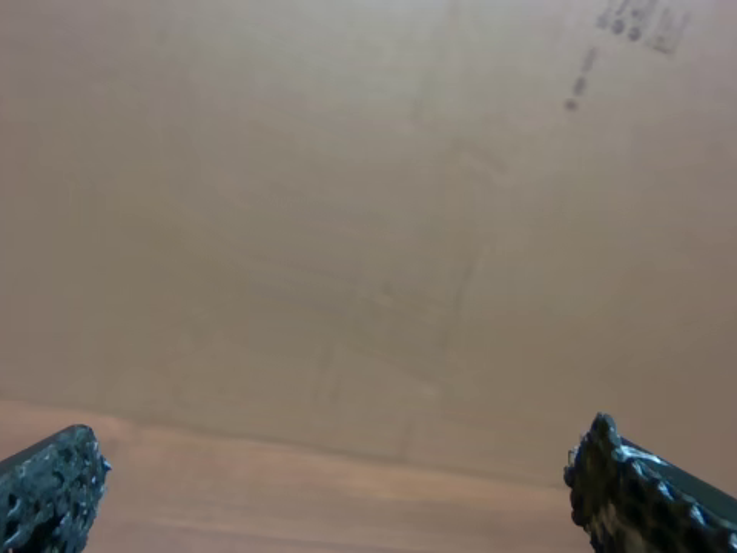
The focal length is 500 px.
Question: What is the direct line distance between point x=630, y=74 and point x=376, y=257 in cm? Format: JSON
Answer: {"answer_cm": 39.1}

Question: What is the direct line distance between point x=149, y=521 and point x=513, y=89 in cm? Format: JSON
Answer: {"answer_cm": 61.2}

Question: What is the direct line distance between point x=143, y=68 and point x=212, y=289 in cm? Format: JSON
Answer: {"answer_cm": 25.1}

